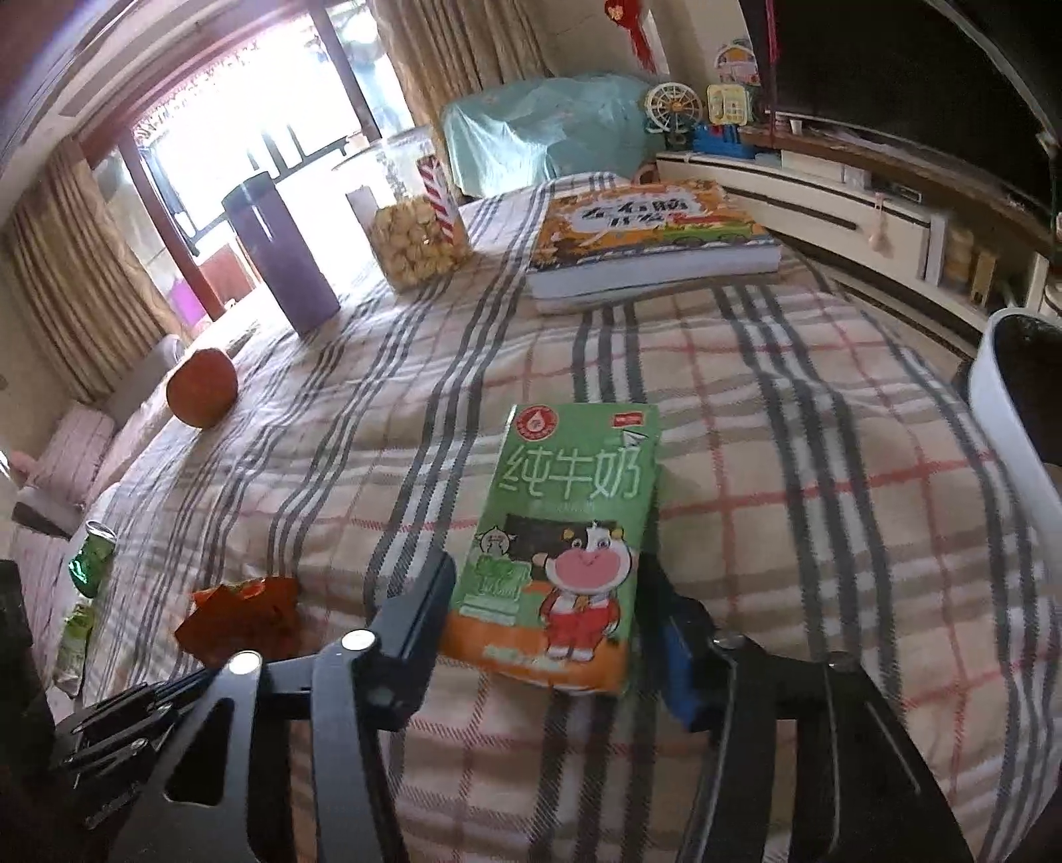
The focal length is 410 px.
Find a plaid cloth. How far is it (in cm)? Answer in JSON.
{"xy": [764, 412], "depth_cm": 13.4}
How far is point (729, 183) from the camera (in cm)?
113.1
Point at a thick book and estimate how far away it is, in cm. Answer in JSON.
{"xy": [651, 239], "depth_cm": 22.5}
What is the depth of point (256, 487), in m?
0.209
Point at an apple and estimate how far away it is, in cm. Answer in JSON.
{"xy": [201, 389], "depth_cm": 31.7}
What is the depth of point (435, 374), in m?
0.231
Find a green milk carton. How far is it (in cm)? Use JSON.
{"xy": [571, 525], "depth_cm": 10.3}
